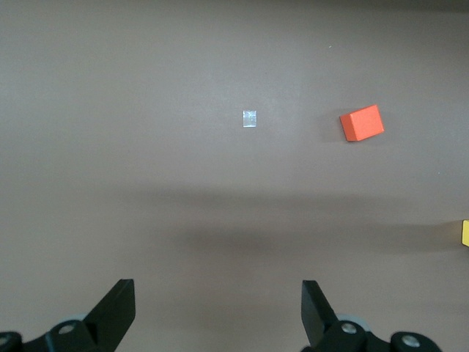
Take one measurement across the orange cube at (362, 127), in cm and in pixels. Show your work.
Actual span ≈ 4.9 cm
Opposite edges: (357, 110), (366, 137)
Span in the image = √((366 - 357)² + (137 - 110)²) = 28 px
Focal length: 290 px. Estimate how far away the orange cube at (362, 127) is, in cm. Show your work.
Depth = focal length × actual span / span in the image = 290 × 4.9 / 28 = 50.8 cm
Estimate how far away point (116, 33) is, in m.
0.506
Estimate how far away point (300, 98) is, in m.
0.523
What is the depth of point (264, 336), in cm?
59.1
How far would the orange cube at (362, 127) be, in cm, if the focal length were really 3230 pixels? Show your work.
Depth = focal length × actual span / span in the image = 3230 × 4.9 / 28 = 565.3 cm
